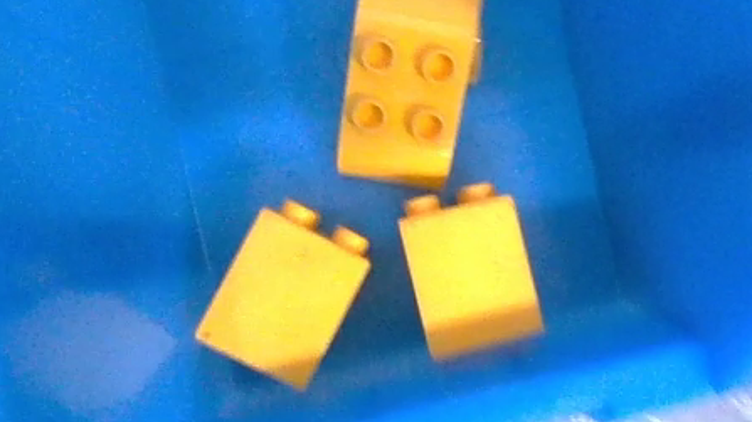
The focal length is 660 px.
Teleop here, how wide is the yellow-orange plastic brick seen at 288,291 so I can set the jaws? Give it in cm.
3.1 cm
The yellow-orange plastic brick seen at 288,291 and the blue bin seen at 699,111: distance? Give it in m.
0.109 m
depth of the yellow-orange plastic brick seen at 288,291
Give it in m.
0.172 m
